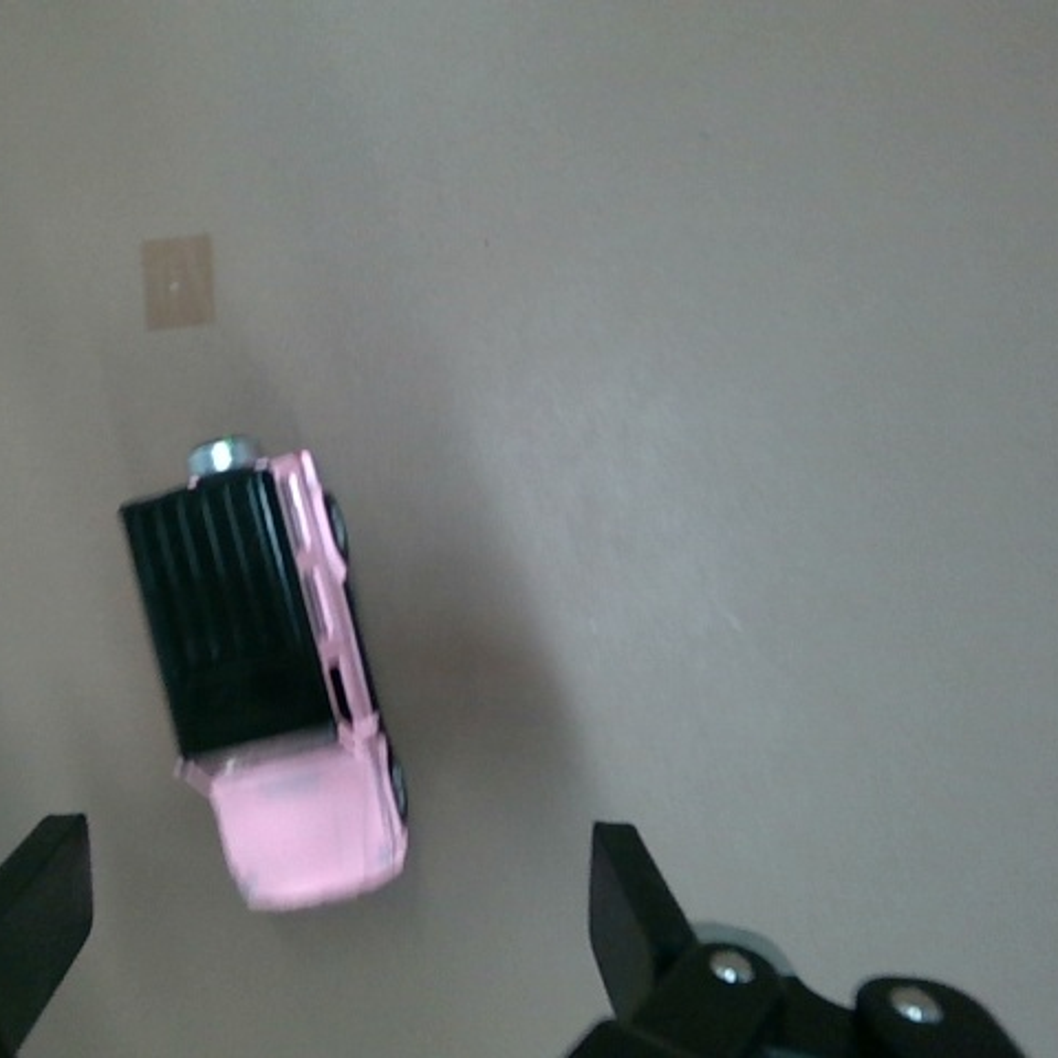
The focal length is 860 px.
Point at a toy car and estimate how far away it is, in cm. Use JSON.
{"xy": [239, 552], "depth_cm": 21.2}
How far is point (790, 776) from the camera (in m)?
0.25
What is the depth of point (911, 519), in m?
0.25
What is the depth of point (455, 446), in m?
0.26
